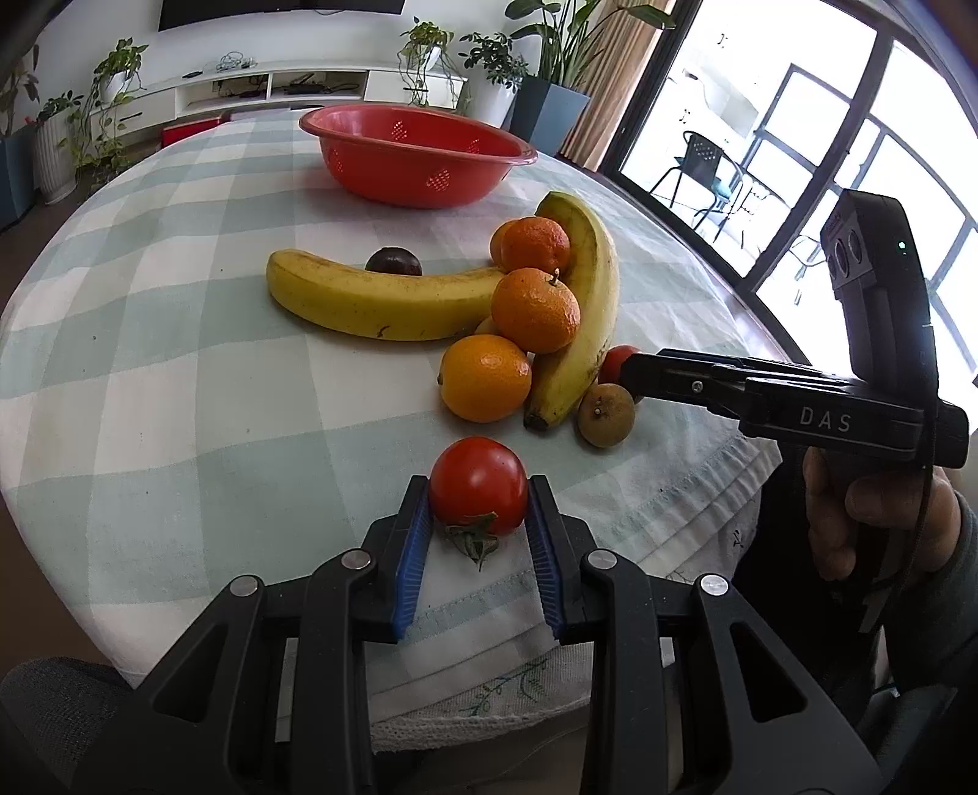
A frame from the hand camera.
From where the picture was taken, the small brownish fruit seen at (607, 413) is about 16.0 cm away.
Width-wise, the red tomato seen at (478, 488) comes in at 2.9 cm.
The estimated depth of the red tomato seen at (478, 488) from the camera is 10.3 cm.
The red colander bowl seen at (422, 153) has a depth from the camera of 19.2 cm.
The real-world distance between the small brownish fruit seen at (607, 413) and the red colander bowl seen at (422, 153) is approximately 17.9 cm.
